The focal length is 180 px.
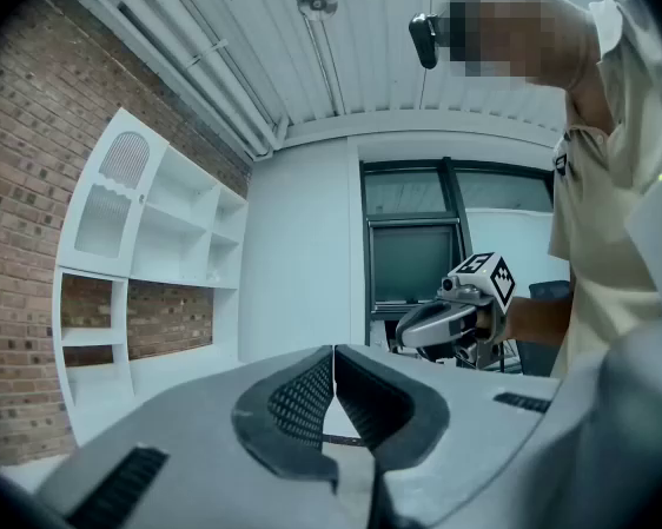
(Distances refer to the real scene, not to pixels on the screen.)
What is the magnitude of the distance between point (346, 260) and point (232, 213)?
37.99 inches

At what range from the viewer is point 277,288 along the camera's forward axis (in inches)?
55.60

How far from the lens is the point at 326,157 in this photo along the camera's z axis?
1.556 meters

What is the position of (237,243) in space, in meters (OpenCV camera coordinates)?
(-0.666, -0.148, 1.177)

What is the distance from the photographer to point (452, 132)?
131.7cm

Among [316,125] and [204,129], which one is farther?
[316,125]

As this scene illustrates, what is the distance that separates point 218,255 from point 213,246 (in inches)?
2.95

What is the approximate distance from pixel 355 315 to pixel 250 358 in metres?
0.971

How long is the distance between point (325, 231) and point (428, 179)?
1.303 metres

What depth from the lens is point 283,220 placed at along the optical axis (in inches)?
59.59

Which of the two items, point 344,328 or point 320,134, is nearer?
point 344,328

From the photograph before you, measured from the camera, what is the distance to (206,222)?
3.086 feet

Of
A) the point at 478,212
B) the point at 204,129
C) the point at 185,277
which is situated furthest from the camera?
the point at 478,212

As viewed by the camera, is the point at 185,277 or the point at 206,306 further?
the point at 206,306

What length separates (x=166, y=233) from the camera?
83.5 cm

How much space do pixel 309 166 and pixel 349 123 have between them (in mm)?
594

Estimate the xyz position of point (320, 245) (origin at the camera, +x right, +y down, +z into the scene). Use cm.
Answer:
(-8.0, -15.0, 140.4)

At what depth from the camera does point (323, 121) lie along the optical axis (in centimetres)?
150.9

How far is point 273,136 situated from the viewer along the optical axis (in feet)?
4.252

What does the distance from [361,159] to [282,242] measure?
1.231 metres

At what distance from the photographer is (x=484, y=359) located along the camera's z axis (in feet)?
0.634

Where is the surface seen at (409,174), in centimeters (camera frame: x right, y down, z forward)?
(85.8, -97.7, 172.9)

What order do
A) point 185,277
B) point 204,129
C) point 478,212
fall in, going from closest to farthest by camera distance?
point 185,277 < point 204,129 < point 478,212
